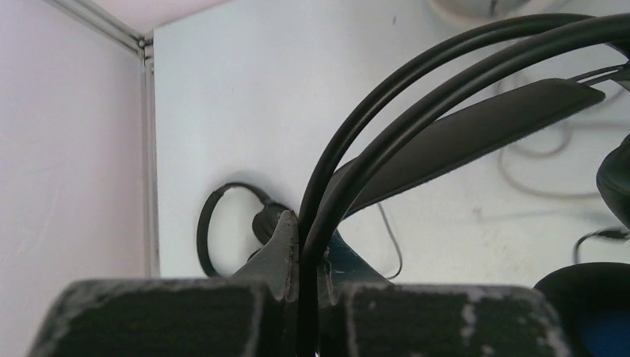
- depth to the spot at pixel (334, 13): 54.1 cm.
- straight-line distance the spot at pixel (40, 175) to the spot at pixel (7, 266): 12.9 cm.
- spatial distance the spot at pixel (369, 166) to the spot at pixel (485, 33): 5.5 cm.
- point-to-point distance the spot at pixel (601, 63)–the spot at pixel (593, 164): 12.7 cm.
- camera proximity the spot at pixel (593, 164) vs the spot at pixel (485, 33): The spot at pixel (485, 33).
- distance camera to the spot at pixel (7, 266): 43.3 cm.
